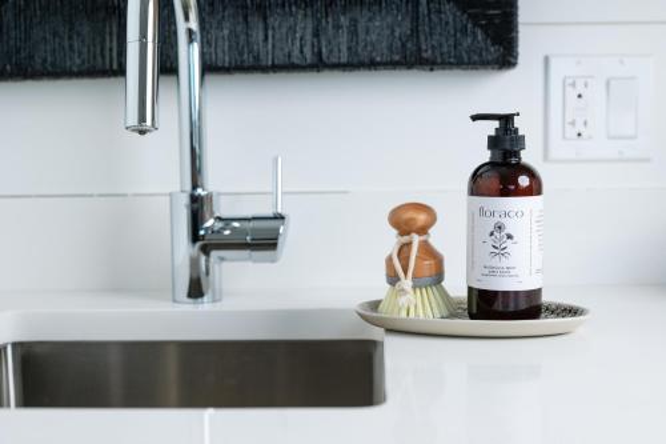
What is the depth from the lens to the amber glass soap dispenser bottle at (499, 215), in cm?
67.9
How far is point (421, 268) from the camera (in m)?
0.719
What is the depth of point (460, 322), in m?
0.678
